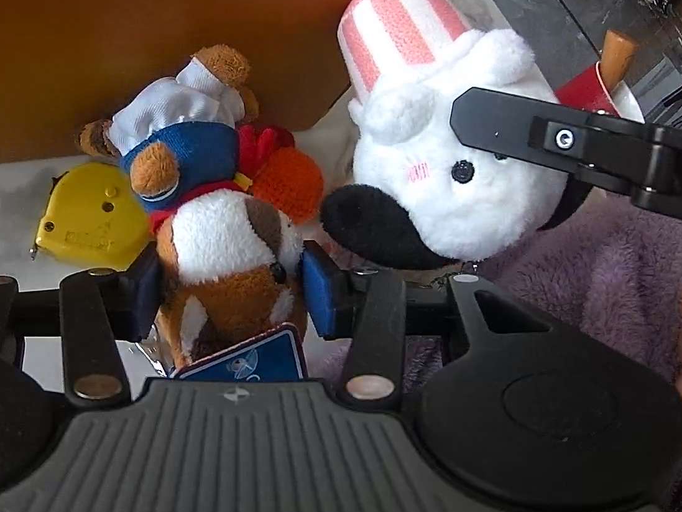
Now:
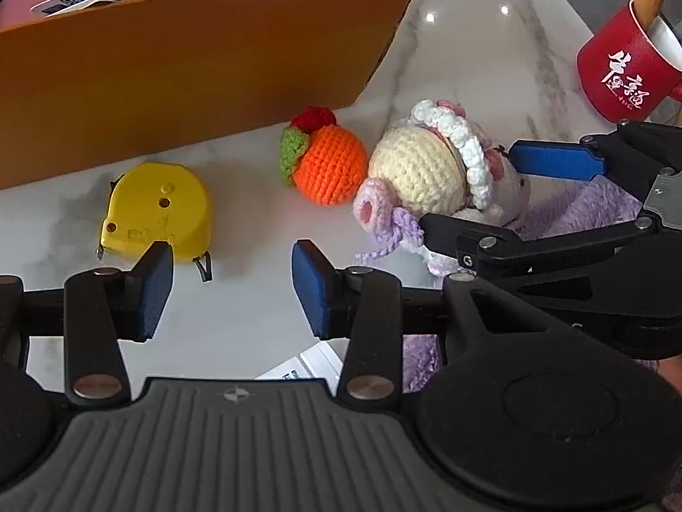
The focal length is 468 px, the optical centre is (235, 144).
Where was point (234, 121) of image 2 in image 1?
hidden
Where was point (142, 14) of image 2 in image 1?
out of view
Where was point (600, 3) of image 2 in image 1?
[556, 61]
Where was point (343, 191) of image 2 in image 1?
[296, 217]
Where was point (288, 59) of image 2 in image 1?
[256, 72]
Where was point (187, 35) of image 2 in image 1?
[158, 30]
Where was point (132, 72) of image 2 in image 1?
[93, 62]
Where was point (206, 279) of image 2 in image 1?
hidden
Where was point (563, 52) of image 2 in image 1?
hidden
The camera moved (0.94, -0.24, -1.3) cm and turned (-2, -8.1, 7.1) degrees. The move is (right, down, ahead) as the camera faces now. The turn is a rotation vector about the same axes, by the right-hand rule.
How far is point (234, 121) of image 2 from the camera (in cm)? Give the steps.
In image 1: hidden, so can't triangulate
Depth: about 26.4 cm
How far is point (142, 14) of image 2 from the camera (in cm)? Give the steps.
In image 1: out of view, so can't triangulate
Depth: about 17.1 cm
